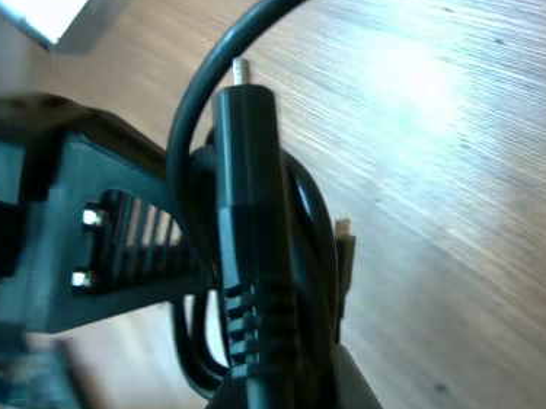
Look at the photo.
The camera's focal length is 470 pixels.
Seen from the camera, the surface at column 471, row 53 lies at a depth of 11 in.
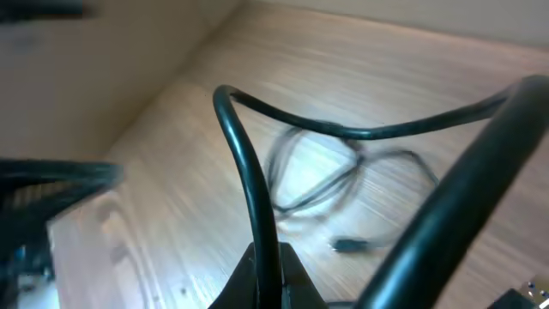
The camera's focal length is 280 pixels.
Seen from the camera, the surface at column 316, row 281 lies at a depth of 13 in.
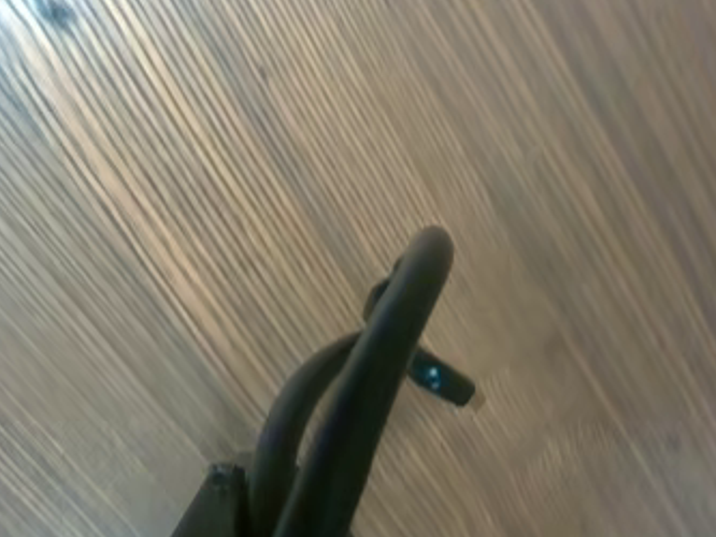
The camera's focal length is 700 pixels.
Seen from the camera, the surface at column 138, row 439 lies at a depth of 8 in.
